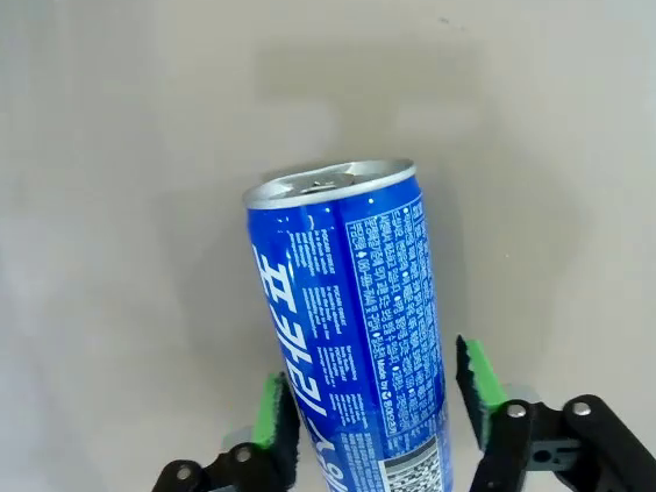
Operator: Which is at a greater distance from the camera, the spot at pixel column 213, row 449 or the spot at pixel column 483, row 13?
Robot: the spot at pixel column 213, row 449
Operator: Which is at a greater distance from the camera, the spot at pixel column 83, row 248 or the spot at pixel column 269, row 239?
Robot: the spot at pixel column 83, row 248
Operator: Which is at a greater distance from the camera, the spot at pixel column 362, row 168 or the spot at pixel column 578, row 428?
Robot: the spot at pixel column 362, row 168
